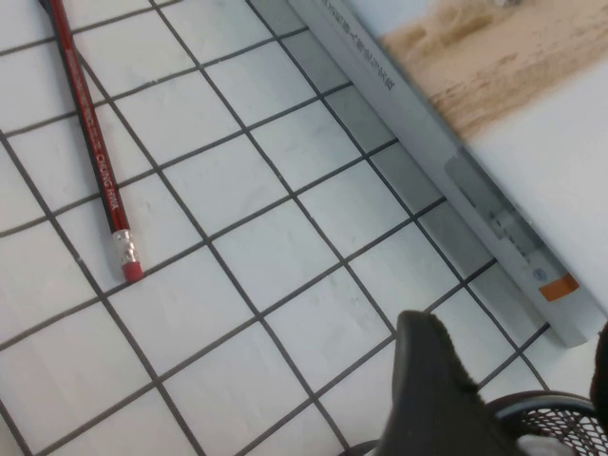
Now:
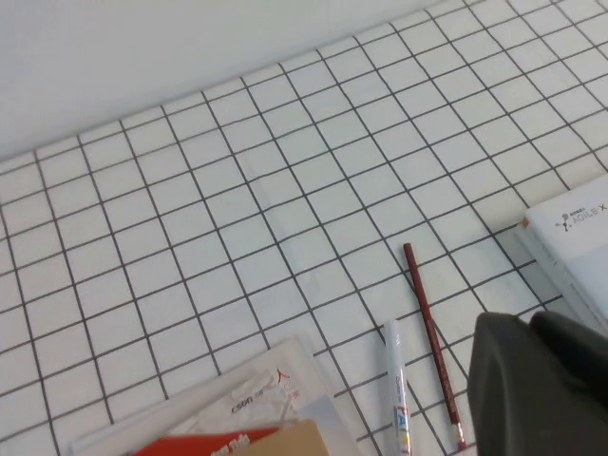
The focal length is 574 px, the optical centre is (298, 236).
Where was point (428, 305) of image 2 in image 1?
[72, 30]
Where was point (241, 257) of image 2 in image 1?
out of view
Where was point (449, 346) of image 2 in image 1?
[113, 100]
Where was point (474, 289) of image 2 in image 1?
[162, 9]
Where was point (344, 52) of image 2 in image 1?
out of view
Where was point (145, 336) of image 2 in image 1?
out of view
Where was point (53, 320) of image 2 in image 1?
out of view
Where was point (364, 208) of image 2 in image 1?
out of view
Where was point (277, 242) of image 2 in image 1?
out of view
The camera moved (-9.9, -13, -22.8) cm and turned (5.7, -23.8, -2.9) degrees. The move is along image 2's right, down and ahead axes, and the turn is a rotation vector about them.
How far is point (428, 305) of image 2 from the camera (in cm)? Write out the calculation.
Same point in image 1: (72, 30)
Lens distortion: small
With the camera's turn undone = (72, 30) rotated by (-5.7, 23.8, 2.9) degrees = (332, 100)
Parallax in y = 100 - 305 = -205 px
Pixels from centre = 100 - 236 = -136 px
Depth = (focal length × move down - pixels from centre × move ahead) / parallax = (574 × (-13) - (-136) × (-22.8)) / (-205) = (-7462 - 3100.8) / (-205) = -10562.8 / (-205) = 51.5 cm
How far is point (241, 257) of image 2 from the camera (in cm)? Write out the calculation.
Same point in image 1: out of view, so can't triangulate
Depth by eye ≈ 55.2 cm
